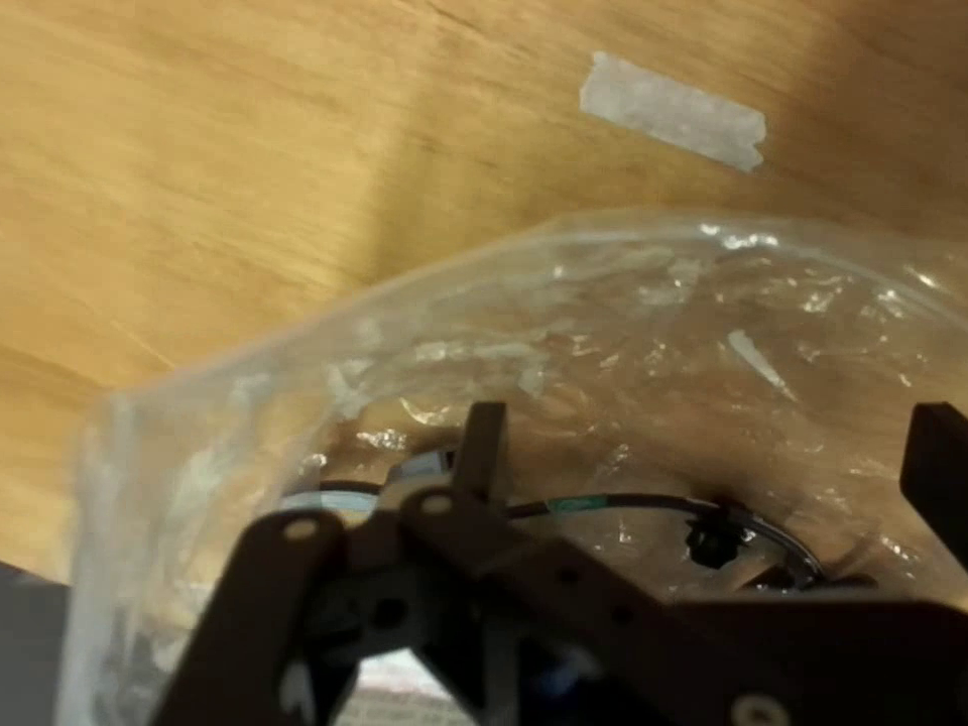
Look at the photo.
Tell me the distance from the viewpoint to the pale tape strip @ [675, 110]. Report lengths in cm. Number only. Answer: 16
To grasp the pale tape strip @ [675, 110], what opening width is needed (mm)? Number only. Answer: 13
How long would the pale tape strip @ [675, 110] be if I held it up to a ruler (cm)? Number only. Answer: 4
